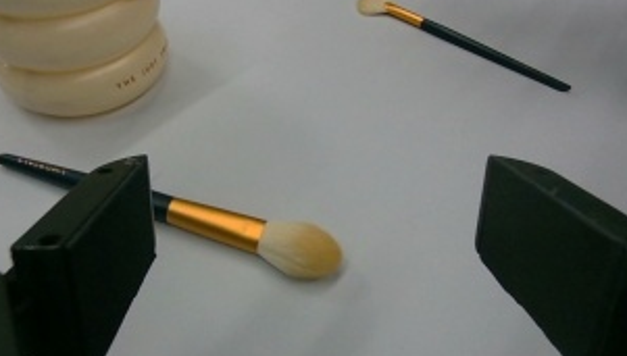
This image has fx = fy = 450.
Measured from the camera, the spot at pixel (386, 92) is 297 mm away.
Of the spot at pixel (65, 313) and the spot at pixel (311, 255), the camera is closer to the spot at pixel (65, 313).
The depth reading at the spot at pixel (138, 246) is 79 mm.
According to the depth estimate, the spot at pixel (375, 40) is 336 mm from the camera.
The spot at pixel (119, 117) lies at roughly 258 mm from the camera.
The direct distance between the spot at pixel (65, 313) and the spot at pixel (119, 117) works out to 220 mm.
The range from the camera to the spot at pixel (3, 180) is 221 mm.
